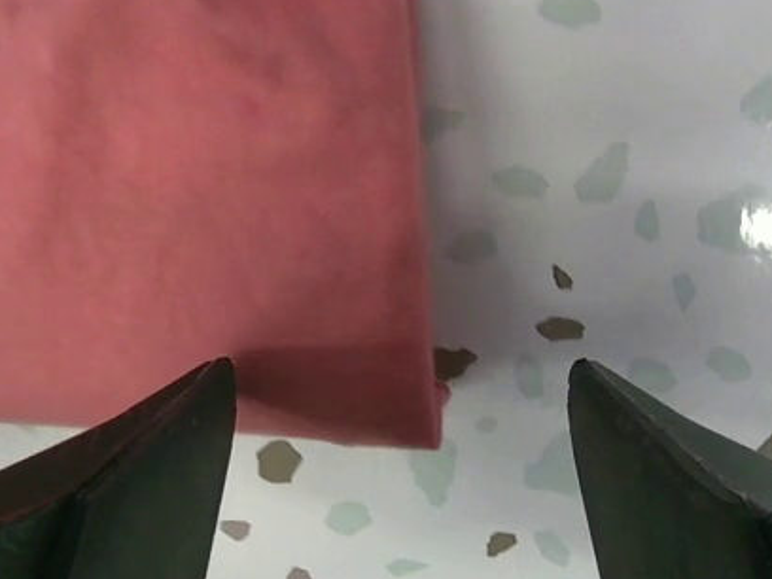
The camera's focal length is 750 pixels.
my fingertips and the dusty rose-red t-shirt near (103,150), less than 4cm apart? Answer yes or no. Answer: no
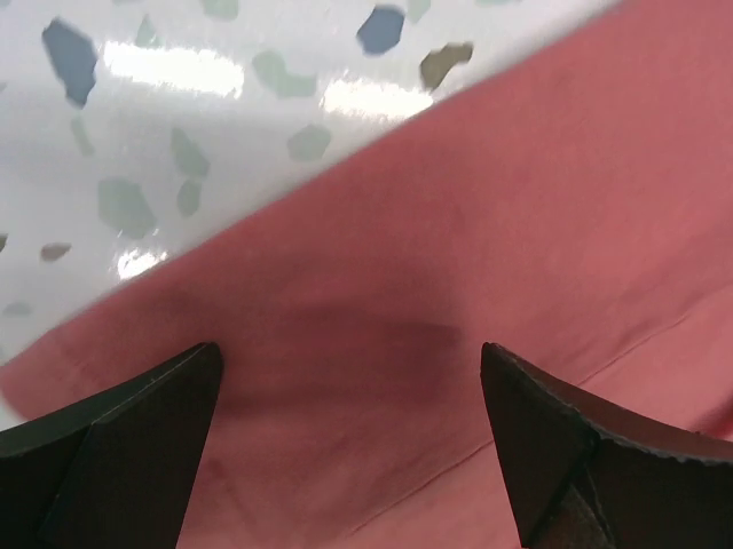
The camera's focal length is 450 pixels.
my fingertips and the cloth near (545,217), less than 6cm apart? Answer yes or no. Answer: no
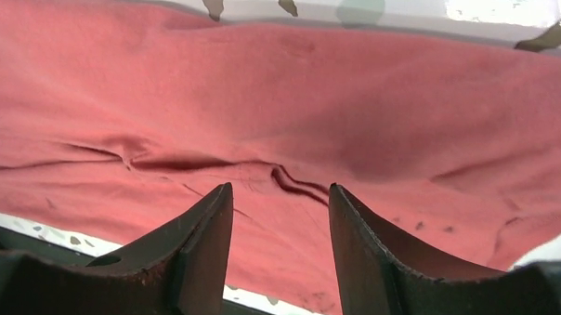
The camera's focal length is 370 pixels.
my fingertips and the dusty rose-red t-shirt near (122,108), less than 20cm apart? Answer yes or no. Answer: yes
